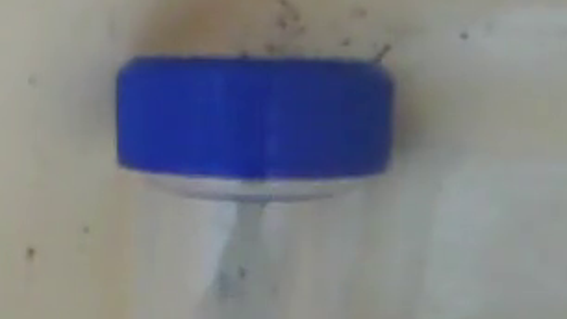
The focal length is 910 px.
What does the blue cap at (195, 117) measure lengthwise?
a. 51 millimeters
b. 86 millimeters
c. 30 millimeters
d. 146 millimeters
c. 30 millimeters
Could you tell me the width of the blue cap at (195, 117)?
12 millimeters
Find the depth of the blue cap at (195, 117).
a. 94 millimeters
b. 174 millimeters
a. 94 millimeters
